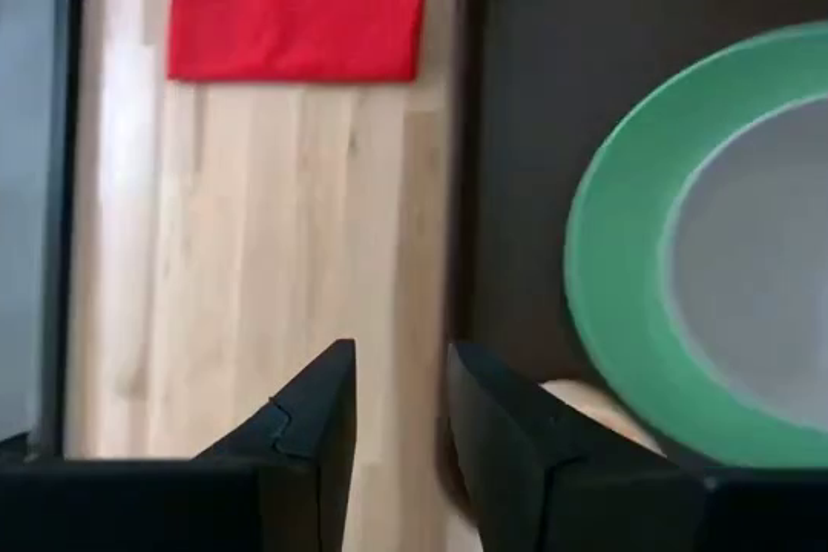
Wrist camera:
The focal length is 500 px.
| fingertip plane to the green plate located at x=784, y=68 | 21.9 centimeters |
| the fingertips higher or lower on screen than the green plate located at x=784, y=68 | lower |
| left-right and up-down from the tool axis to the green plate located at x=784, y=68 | 23.7 centimeters to the right, 7.4 centimeters up |
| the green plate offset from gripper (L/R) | 23.7 centimeters to the right |
